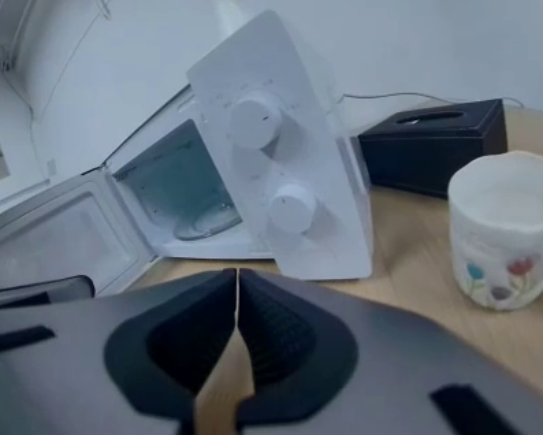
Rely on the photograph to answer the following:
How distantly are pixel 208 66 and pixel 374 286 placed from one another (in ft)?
0.844

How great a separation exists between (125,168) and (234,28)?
34.1 centimetres

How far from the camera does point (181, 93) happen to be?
189mm

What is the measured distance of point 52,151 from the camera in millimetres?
1394

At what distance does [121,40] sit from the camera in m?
0.743

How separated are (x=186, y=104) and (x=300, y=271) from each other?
0.224 meters

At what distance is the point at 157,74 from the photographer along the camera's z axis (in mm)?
839

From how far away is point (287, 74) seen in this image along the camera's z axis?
0.396ft

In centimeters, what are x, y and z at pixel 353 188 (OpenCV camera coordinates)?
(6.9, -2.3, 17.0)

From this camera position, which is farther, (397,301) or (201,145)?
(201,145)

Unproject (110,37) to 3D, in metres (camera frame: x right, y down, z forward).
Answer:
(-1.008, -1.105, 0.736)

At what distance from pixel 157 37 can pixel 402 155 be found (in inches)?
49.09

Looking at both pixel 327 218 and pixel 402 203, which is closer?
pixel 327 218

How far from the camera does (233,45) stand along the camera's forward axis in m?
0.117

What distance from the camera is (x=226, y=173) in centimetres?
23.0

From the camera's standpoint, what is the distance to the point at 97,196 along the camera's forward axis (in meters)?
0.326

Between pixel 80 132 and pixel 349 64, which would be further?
pixel 80 132

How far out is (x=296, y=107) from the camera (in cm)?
13.3

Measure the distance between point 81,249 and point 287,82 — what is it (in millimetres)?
447

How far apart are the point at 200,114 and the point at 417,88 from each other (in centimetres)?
94.0

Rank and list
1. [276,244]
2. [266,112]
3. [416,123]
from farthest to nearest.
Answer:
[416,123]
[276,244]
[266,112]

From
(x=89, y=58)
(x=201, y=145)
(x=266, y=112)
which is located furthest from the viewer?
(x=89, y=58)

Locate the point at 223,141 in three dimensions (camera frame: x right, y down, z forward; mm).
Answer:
(-42, -67, 170)
